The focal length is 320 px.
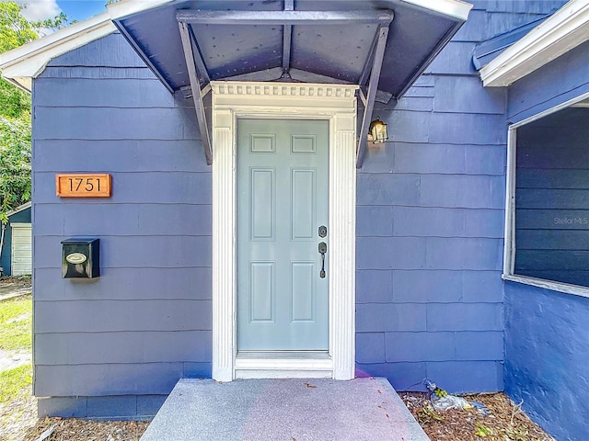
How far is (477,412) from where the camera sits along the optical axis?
7.12 ft

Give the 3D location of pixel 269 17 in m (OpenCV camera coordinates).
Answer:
(-0.11, -0.92, 1.44)

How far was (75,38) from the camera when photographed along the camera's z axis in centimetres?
216

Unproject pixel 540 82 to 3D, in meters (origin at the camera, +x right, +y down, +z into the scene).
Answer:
(1.59, -0.89, 2.05)

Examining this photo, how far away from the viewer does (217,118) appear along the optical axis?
2.20m

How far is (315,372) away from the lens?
223 centimetres

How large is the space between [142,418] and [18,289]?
5.02 metres

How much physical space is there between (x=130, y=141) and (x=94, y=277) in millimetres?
961

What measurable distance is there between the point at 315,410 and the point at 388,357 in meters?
0.71

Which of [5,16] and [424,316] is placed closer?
[424,316]

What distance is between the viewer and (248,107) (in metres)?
2.22

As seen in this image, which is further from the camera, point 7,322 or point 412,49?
point 7,322

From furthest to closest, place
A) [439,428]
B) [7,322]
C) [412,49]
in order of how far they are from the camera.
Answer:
1. [7,322]
2. [439,428]
3. [412,49]

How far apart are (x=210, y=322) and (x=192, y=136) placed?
1.31 m

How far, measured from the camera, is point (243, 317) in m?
2.31

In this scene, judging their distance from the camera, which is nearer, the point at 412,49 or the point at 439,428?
the point at 412,49

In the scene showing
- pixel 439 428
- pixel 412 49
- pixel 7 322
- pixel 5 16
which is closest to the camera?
pixel 412 49

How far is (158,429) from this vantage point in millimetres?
1718

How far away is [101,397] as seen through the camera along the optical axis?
2234 mm

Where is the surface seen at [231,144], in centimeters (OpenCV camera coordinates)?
(-44, -53, 221)

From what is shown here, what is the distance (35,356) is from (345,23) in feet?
9.36

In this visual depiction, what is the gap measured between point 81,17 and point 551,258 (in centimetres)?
724

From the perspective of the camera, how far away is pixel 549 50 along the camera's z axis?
1.88 metres
